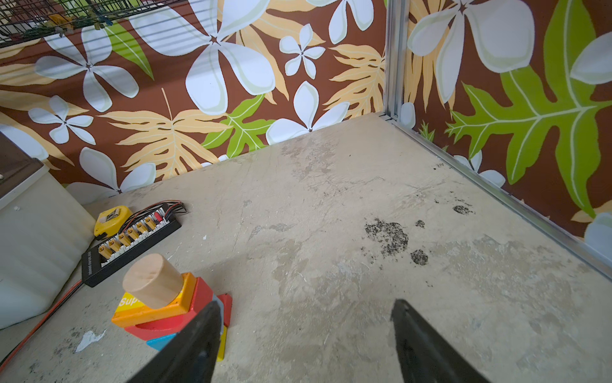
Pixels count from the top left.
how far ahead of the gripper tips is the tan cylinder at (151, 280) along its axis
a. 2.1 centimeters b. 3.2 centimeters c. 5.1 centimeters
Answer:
c
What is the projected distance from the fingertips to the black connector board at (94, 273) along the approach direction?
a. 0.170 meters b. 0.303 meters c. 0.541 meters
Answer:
a
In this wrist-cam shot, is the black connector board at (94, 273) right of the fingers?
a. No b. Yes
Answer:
a
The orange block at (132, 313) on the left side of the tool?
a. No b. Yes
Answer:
b
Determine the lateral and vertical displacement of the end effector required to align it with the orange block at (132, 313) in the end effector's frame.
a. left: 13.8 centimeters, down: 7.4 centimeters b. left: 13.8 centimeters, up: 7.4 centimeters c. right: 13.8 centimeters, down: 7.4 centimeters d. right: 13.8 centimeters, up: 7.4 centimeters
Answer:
a
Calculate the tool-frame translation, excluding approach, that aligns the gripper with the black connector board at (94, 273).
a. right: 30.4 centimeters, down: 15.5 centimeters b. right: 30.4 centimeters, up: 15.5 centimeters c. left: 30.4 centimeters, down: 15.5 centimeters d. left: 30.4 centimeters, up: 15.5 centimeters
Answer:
c
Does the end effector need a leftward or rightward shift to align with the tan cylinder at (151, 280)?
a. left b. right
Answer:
a
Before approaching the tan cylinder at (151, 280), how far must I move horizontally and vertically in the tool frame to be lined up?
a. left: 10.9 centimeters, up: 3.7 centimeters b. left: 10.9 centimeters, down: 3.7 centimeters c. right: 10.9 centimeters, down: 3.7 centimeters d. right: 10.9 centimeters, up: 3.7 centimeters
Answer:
b
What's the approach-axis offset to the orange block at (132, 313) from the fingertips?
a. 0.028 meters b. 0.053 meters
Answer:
b
